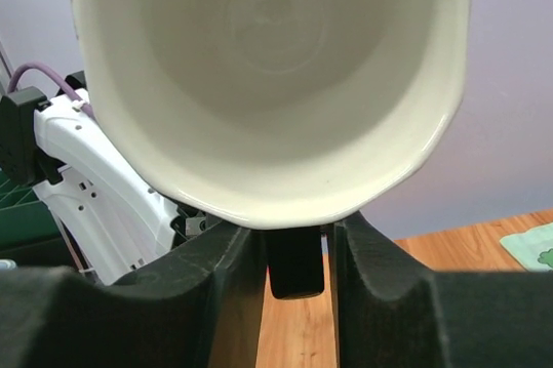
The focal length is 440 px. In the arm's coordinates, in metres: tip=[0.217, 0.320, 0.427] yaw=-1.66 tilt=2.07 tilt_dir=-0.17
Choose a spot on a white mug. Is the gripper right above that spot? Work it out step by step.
White mug: pixel (270, 7)
Going straight down, the gripper lands at: (298, 196)
Gap right in the image ≈ 0.001 m
Gap up in the image ≈ 0.004 m
Image right, in the arm's axes = (cos(yaw), sin(yaw)) = (cos(-1.66), sin(-1.66)) = (-0.089, -0.996)
Image up, in the arm's axes = (-sin(yaw), cos(yaw)) = (0.996, -0.089)
Move = gap right × image right + gap up × image up = 0.001 × (-0.089, -0.996) + 0.004 × (0.996, -0.089) = (0.004, -0.001) m
Target = tip + move = (0.217, 0.320) + (0.004, -0.001) = (0.221, 0.319) m
Distance to move = √(0.004² + (-0.001)²) = 0.004 m
Lined up (within 0.02 m)? 0.004 < 0.02, so yes
